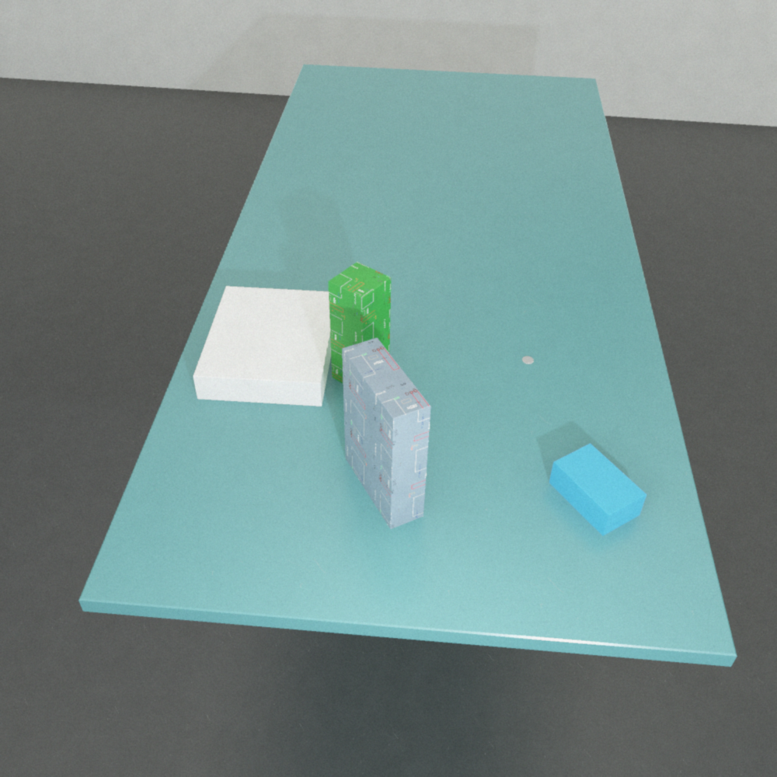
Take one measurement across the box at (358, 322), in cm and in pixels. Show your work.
Physical size ~ 9.8 cm
Edge pixels: (329, 323), (389, 321)
Size in the image = sqrt((389 - 329)**2 + (323 - 321)**2) = 60 px
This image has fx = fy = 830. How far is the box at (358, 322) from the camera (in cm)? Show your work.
Depth = focal length * physical size / size in the image = 830 * 9.8 / 60 = 135.6 cm
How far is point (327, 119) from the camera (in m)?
2.199
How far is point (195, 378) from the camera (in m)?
1.366
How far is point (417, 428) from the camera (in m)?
1.085
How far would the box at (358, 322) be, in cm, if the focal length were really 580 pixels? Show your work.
Depth = focal length * physical size / size in the image = 580 * 9.8 / 60 = 94.7 cm
